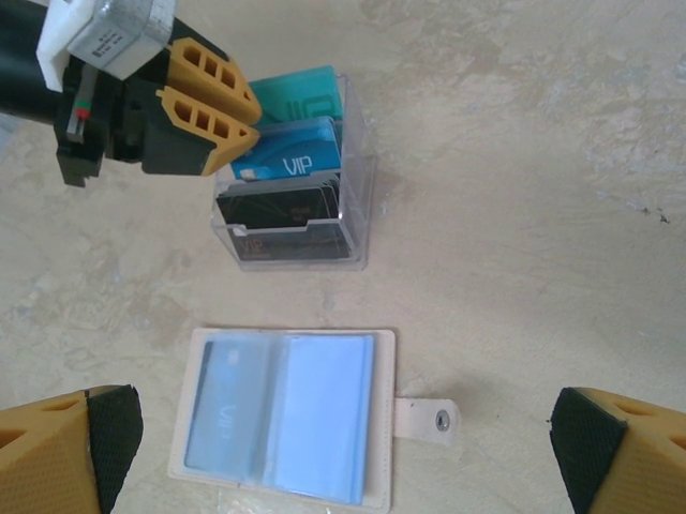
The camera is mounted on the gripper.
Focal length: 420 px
In the wrist image, what vertical offset does the card holder at 322,411 have from the end effector's pointing axis? Reply in plain English.
The up/down offset of the card holder at 322,411 from the tool axis, in the gripper frame, is 137 millimetres down.

Sideways adjustment for the card holder at 322,411? Reply in plain English.
Seen from the wrist camera, the card holder at 322,411 is offset from the fingertips by 14 millimetres left.

Range to the card holder at 322,411? Reply in plain English.
Judging by eye, the card holder at 322,411 is 268 millimetres from the camera.

